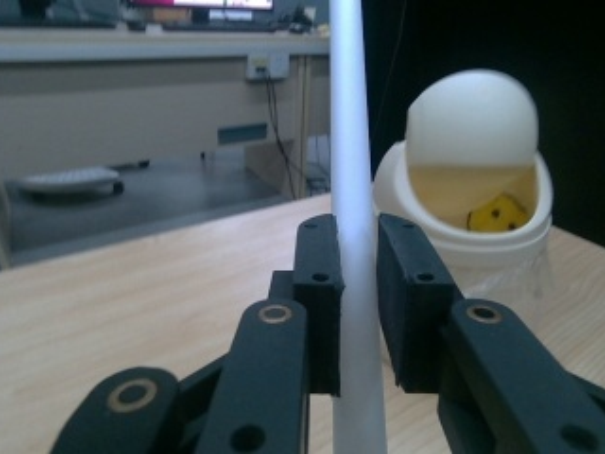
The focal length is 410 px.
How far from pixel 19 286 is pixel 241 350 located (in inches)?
17.71

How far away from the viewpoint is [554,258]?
498 mm

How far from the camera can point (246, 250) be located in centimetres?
49.5

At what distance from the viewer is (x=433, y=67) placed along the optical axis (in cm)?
133.9

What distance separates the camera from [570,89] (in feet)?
3.197

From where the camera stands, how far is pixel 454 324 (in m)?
0.069

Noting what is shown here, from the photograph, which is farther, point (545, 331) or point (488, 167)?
point (545, 331)

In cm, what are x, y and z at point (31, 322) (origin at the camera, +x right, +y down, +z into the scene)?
(-24.5, 8.6, 37.3)

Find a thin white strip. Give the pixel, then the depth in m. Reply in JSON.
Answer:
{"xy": [348, 142], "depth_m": 0.131}

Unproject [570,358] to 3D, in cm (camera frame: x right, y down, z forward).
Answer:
(23.7, 11.7, 35.5)

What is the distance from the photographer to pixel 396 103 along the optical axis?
1483 millimetres

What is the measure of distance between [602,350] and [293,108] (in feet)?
4.746

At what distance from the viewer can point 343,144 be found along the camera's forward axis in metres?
0.131

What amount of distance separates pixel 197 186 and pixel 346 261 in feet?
6.405

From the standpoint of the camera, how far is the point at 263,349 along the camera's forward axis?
61 millimetres

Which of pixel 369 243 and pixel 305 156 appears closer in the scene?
pixel 369 243

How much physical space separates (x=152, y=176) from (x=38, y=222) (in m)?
0.571

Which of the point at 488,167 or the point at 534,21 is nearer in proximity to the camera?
the point at 488,167
